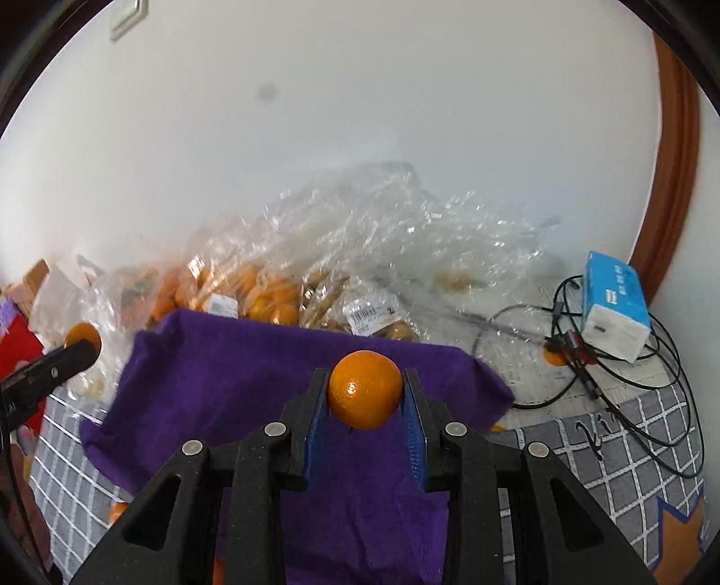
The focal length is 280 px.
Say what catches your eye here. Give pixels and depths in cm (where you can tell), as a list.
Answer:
- blue-and-white box (614, 306)
- purple towel (252, 374): 25.7 cm

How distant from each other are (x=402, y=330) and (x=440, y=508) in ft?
0.53

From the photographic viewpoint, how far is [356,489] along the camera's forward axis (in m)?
0.17

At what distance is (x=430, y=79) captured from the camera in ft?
0.72

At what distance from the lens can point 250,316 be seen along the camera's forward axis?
0.29 m

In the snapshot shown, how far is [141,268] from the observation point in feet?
1.07

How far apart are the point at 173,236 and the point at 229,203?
0.14 meters

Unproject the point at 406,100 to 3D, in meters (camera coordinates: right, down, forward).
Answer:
(0.045, -0.225, 0.240)

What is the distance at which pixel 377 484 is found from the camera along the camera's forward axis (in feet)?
0.57

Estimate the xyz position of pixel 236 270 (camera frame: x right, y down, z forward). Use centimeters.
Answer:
(-16.2, -4.6, 32.1)

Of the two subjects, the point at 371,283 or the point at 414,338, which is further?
the point at 371,283

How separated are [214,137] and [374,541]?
449 millimetres

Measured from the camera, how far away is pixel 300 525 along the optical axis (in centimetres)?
15.1

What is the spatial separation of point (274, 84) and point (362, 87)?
103mm

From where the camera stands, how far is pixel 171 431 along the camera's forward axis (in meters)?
0.20

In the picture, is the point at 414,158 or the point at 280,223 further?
the point at 280,223

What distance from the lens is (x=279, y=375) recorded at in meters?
0.26

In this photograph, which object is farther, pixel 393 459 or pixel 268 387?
pixel 268 387
